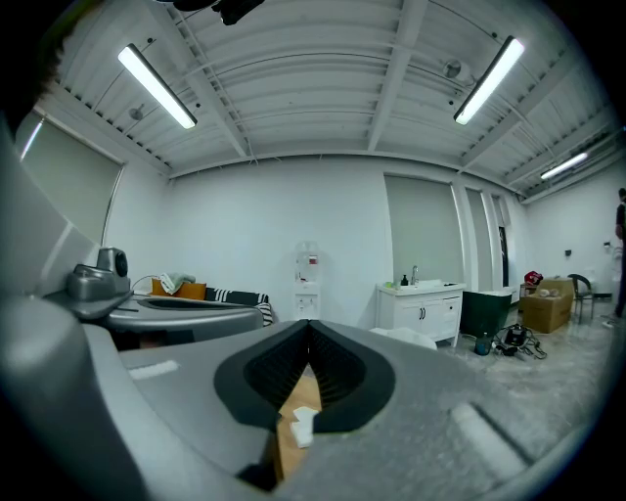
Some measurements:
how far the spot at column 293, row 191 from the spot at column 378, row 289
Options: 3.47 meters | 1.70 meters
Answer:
1.70 meters
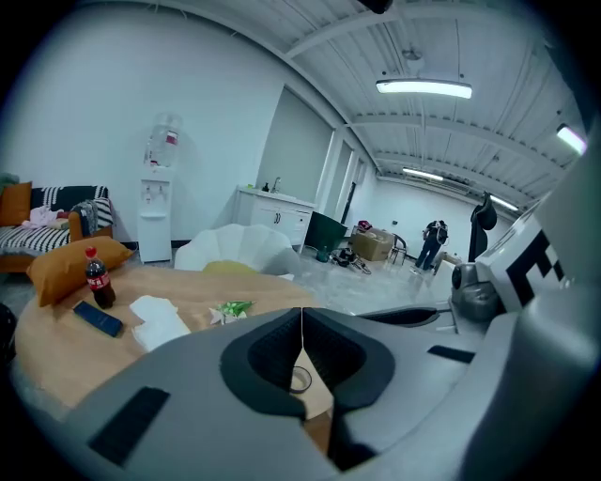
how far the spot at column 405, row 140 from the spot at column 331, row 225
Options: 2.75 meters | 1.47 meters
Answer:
2.75 meters
